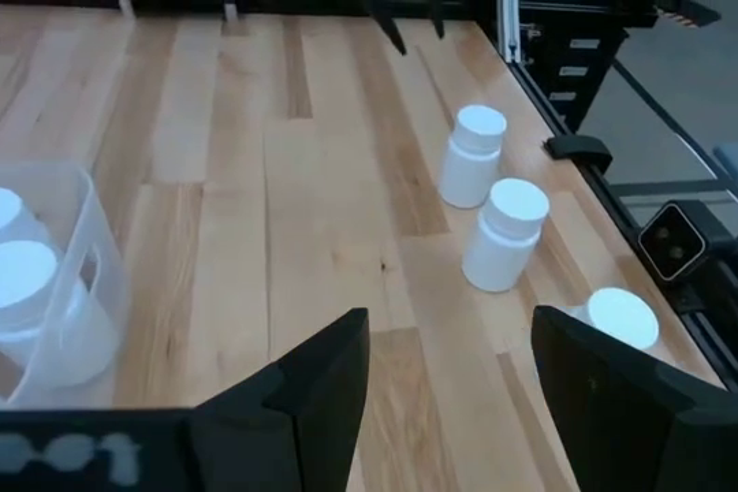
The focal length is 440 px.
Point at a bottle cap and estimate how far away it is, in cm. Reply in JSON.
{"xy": [517, 204], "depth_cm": 25.8}
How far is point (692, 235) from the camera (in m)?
0.297
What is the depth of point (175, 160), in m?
0.345
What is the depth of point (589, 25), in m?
0.624
